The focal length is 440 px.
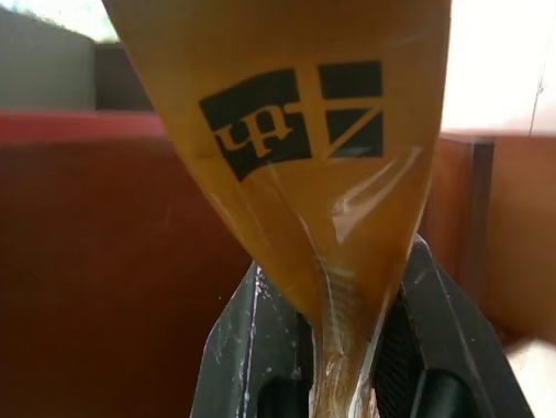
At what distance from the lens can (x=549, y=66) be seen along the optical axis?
29.4 centimetres

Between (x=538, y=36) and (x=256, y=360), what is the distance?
327 mm

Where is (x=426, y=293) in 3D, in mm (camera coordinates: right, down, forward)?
(23, 13, 67)

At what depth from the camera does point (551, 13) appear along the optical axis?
283 mm

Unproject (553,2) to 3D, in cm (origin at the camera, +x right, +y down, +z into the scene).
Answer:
(18.3, -13.7, 28.1)

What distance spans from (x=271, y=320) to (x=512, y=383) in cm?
3.5

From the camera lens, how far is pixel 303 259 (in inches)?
2.40

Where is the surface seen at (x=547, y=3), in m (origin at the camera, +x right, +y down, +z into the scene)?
(0.181, -0.138, 0.284)

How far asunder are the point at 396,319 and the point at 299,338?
0.050 feet

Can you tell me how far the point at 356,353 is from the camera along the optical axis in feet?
0.22

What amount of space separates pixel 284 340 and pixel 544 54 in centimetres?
32.2

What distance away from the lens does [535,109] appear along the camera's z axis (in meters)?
0.32

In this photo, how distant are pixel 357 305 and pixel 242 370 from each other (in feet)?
0.06

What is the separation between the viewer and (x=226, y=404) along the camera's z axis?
0.06m

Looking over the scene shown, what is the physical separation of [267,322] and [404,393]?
2.3cm

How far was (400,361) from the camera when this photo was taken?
64 millimetres

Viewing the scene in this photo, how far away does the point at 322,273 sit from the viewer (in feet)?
0.20

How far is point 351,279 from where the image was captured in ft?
0.20
